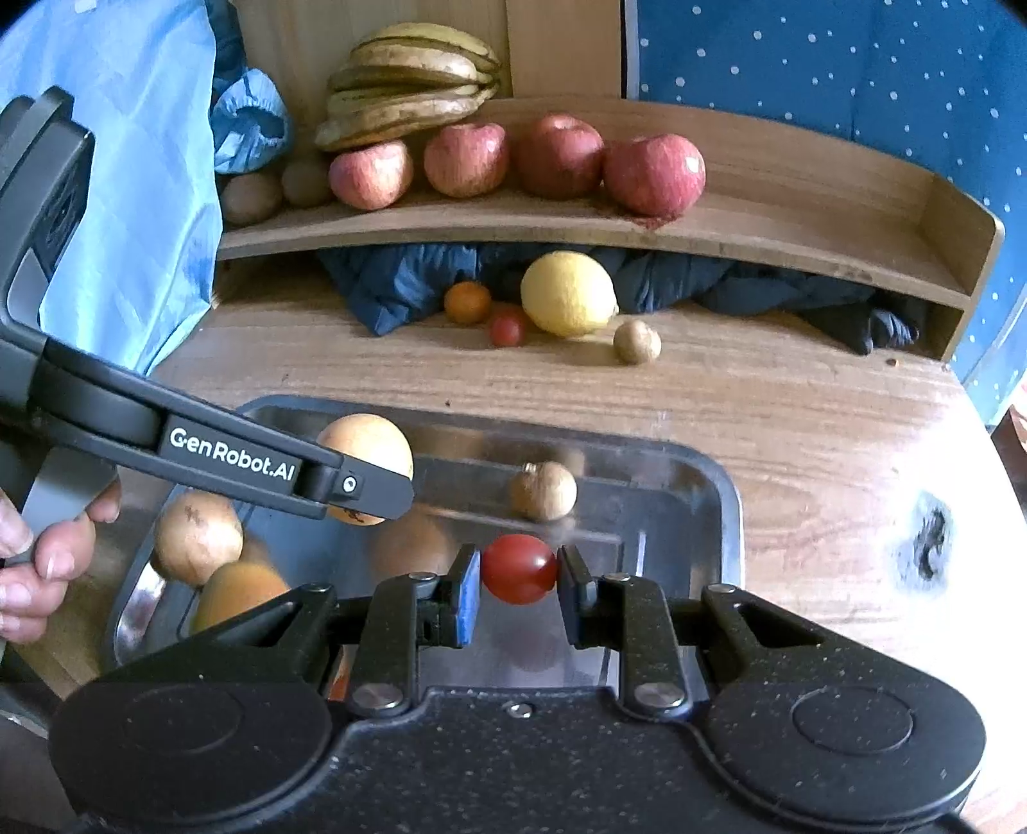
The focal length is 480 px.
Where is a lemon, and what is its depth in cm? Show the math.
Pixel: (569, 296)
Opposite edges: (521, 303), (612, 284)
Span in pixels = √((612 - 521)² + (303 - 284)²) = 93 px
True span ≈ 6.0 cm
Depth = focal length · true span / span in pixels = 480 · 6.0 / 93 = 31.0 cm
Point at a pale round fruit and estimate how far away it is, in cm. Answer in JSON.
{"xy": [198, 537], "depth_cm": 18.6}
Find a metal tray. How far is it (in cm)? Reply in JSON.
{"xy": [658, 510], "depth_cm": 22.4}
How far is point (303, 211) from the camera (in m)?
0.354
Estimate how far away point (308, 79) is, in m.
0.314
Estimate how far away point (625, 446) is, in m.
0.235
